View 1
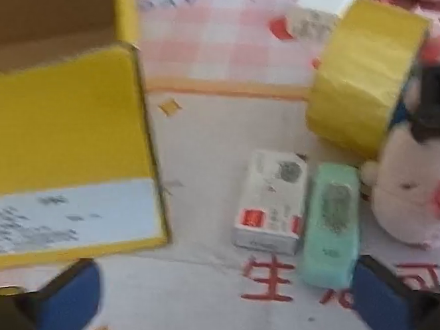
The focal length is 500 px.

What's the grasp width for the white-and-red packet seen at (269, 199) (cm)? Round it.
3 cm

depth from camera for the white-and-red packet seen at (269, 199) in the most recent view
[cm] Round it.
24 cm

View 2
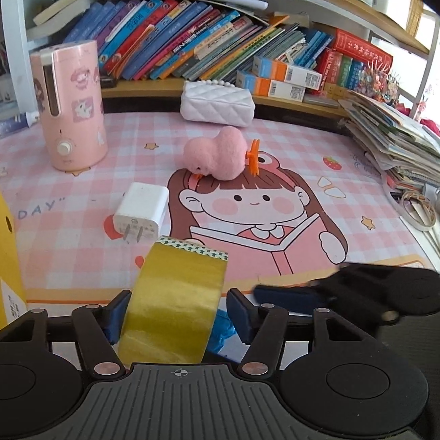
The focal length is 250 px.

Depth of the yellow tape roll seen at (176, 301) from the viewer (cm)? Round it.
12 cm

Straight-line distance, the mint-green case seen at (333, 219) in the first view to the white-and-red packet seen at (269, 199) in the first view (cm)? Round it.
3 cm

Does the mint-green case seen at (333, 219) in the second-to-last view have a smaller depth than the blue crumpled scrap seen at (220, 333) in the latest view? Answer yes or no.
no

